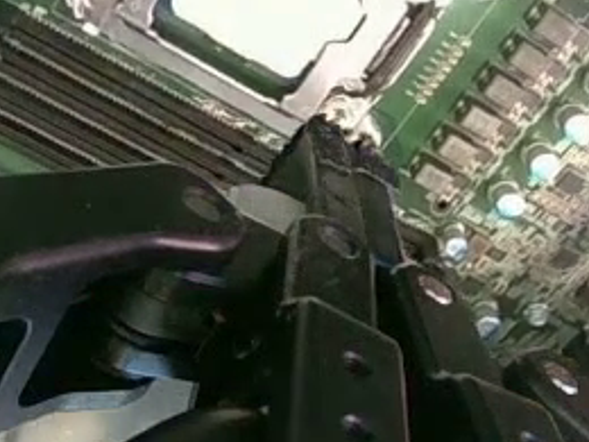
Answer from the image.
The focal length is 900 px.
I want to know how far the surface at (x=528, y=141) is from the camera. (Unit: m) The depth is 0.254 m.
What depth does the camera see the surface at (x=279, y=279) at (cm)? 11.0 cm, roughly.
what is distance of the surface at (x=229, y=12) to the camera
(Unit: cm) Approximately 22.5 cm.
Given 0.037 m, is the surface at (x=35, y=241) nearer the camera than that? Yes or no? No.
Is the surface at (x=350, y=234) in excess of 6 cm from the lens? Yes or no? Yes.
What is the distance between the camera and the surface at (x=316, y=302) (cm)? Approximately 10.0 cm.
